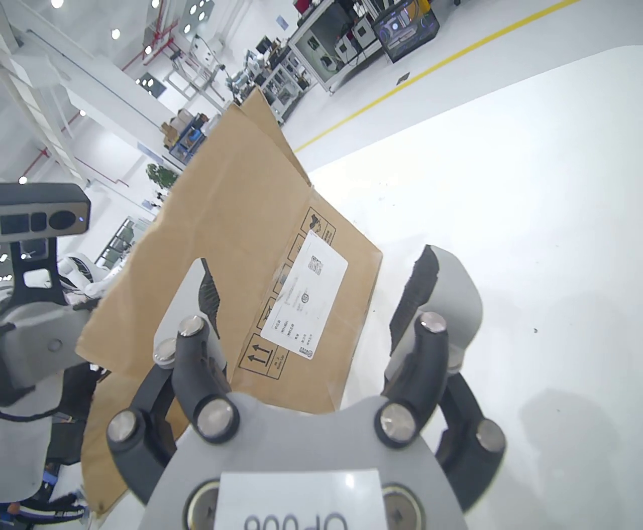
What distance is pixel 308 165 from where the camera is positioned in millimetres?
2661

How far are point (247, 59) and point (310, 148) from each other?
3738mm

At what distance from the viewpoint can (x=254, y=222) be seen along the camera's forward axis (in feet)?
0.793

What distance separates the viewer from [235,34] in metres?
5.691

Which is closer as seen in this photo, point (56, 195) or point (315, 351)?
point (56, 195)

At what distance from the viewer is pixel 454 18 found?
6.412 ft

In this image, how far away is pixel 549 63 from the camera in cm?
102.3

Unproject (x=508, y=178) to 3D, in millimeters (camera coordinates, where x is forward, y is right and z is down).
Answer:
(280, 244, -98)

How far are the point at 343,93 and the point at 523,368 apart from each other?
368.6 cm

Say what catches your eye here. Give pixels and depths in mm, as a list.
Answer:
- labelled outer wall (302, 300): 273 mm

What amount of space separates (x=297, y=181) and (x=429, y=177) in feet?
0.773

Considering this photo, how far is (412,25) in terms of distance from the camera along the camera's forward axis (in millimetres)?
2086

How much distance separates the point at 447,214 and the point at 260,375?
30.6cm

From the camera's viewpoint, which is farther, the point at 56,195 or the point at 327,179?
the point at 327,179

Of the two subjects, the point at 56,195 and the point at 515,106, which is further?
the point at 515,106

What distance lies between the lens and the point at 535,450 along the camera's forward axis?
0.158m

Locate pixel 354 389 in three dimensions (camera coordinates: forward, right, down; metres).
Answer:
(0.292, 0.054, 0.161)

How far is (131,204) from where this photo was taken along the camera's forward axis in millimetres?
6547
